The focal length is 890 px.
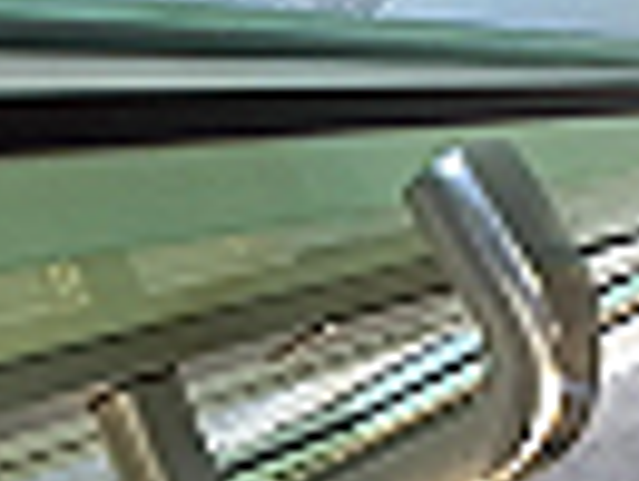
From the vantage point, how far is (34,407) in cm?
20.3

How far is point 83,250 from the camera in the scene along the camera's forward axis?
169 mm

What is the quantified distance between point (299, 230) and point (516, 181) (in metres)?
0.078

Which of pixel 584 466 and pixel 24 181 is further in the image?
pixel 584 466

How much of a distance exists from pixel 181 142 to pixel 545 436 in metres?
0.104

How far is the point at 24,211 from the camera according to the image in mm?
165

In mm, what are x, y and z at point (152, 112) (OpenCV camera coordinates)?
(-37, -29, 197)

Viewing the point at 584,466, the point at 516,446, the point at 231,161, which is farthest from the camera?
the point at 584,466

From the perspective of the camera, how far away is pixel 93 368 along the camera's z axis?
8.43 inches

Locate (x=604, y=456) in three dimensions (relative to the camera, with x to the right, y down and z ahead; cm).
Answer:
(42.6, 32.4, 134.3)

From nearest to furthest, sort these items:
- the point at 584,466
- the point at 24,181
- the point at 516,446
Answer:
the point at 516,446, the point at 24,181, the point at 584,466

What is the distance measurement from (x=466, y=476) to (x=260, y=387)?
0.255 m

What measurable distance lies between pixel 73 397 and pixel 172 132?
0.069 m

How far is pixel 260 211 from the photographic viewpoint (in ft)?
0.667

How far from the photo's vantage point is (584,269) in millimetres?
147

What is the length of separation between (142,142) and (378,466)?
84 millimetres

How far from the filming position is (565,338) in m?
0.131

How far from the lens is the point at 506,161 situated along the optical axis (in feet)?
0.489

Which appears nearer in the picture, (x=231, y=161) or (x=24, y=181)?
(x=24, y=181)

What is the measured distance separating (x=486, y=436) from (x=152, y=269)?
0.279 ft

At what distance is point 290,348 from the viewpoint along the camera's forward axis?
290 mm

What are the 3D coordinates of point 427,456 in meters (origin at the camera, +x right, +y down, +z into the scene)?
(0.018, 0.036, 0.149)

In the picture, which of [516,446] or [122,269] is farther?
[122,269]
